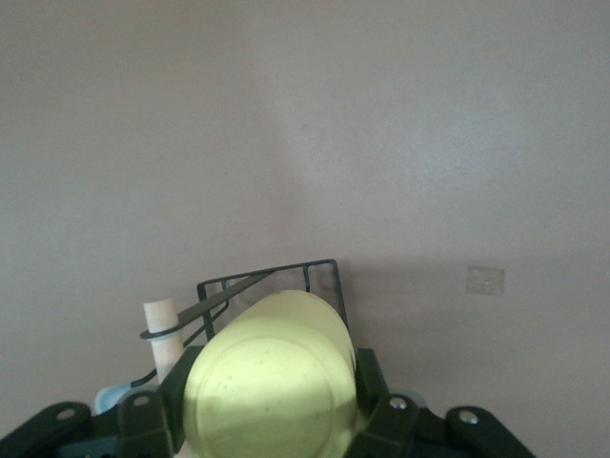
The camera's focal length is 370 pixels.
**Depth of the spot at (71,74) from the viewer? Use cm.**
That's 37.2 cm.

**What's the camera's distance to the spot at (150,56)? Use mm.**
355 mm or so.

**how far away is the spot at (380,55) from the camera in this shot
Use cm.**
Maybe 31.4 cm.

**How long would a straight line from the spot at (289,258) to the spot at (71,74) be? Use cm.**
It comes to 29.1 cm.

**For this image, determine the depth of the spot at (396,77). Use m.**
About 0.313 m from the camera.

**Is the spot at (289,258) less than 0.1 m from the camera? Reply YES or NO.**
NO

